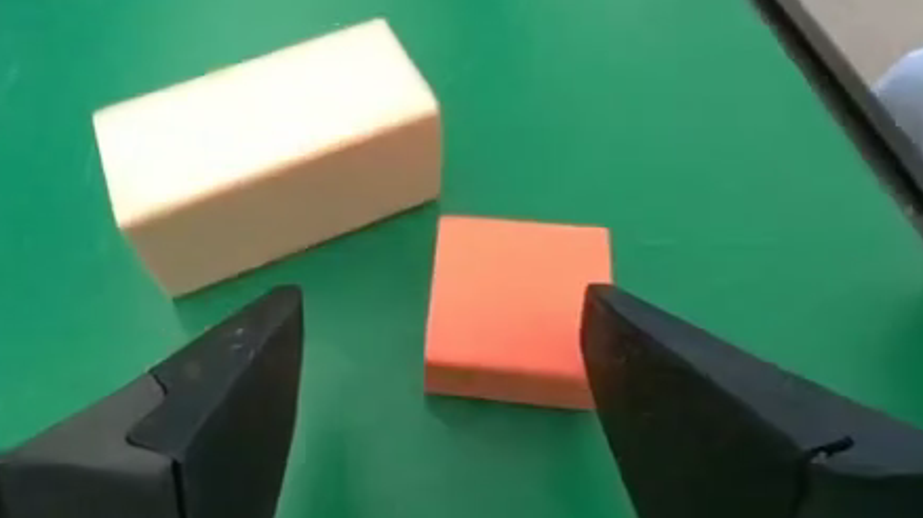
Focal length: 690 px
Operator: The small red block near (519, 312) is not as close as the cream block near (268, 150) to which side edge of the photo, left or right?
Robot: left
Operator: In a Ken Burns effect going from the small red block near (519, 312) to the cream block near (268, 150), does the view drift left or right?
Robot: left
